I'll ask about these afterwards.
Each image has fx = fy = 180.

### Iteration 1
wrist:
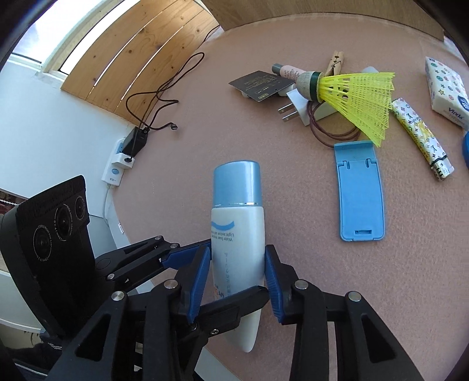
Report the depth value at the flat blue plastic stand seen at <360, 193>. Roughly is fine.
approx. 112mm
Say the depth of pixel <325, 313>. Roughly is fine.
approx. 55mm

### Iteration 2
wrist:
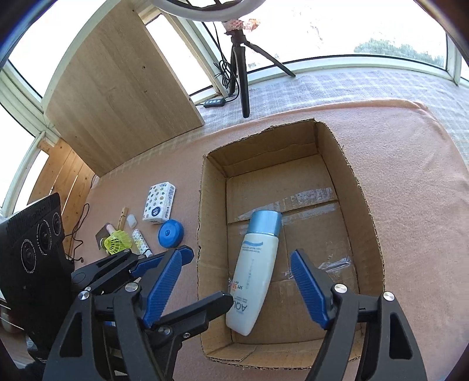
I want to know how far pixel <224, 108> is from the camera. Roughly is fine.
approx. 408mm
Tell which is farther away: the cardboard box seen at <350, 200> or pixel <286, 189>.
pixel <286, 189>
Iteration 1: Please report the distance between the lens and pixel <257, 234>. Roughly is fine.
approx. 106mm

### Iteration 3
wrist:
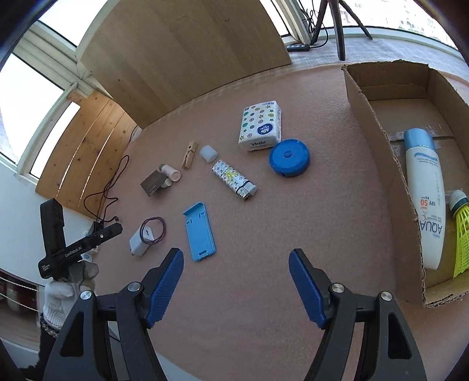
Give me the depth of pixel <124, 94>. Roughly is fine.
approx. 433mm
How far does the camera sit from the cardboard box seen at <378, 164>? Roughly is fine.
approx. 143mm

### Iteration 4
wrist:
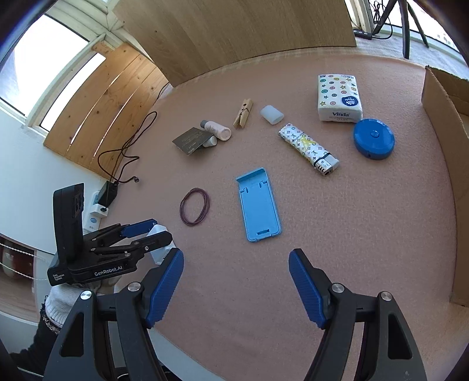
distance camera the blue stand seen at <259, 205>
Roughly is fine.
approx. 191mm
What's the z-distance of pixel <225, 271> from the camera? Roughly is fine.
approx. 189mm
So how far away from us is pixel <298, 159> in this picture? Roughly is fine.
approx. 190mm

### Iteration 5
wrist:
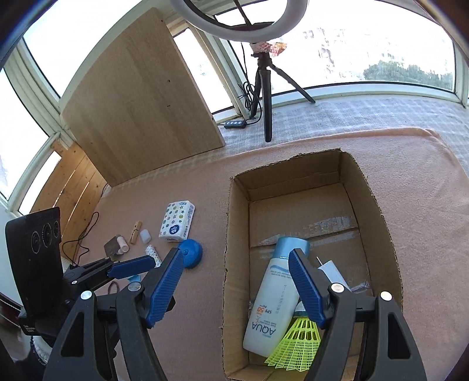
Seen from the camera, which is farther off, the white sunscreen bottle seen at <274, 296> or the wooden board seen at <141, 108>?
the wooden board

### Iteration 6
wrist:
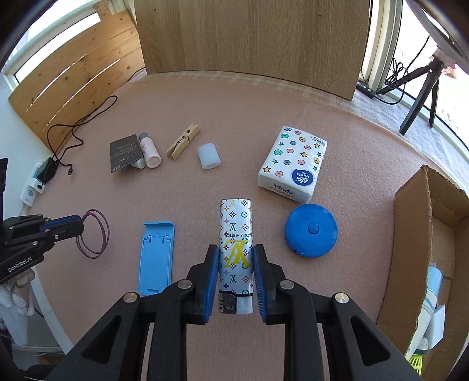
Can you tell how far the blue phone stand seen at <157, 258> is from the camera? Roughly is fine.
approx. 162mm
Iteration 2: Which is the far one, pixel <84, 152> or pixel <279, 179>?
pixel <84, 152>
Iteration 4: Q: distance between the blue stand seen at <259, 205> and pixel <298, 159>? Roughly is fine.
approx. 68mm
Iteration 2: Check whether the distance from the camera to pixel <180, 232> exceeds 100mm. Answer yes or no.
yes
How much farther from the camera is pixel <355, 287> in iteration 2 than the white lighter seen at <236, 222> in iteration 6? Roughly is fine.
27mm
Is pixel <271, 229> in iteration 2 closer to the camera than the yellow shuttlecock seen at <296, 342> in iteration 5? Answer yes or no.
no
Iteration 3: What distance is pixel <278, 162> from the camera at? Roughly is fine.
approx. 205mm
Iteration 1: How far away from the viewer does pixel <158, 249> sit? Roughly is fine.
approx. 140mm
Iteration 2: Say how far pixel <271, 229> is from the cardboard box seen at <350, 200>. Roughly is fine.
approx. 95mm
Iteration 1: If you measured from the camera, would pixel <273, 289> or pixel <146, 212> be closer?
pixel <273, 289>
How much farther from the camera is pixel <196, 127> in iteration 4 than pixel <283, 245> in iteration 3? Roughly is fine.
135mm
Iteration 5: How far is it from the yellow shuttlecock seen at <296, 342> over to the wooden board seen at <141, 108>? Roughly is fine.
approx. 545mm
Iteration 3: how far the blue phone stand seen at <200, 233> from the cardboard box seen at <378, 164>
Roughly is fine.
approx. 234mm
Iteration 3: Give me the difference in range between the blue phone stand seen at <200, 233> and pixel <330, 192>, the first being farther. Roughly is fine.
approx. 64mm
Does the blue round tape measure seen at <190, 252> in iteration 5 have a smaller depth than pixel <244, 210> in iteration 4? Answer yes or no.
no
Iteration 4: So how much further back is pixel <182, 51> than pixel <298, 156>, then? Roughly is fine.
approx. 165mm
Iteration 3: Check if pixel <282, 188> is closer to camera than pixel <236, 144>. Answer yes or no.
yes
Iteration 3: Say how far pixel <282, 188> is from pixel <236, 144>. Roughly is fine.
approx. 113mm
